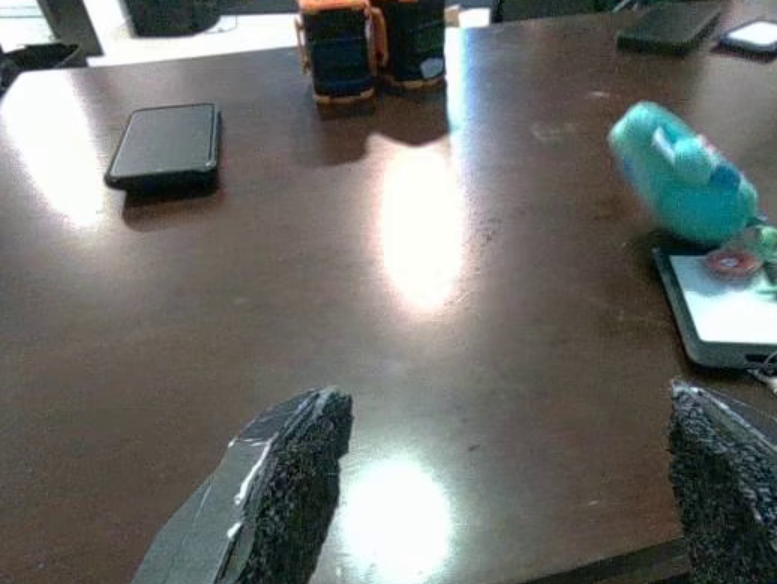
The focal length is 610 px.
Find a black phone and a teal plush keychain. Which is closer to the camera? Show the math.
Black phone: pixel (167, 150), depth ≈ 44.6 cm
Teal plush keychain: pixel (704, 200), depth ≈ 32.7 cm
Comparison: 32.7 < 44.6
Answer: teal plush keychain
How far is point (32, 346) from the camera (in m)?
0.307
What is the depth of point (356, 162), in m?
0.456
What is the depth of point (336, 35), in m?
0.518
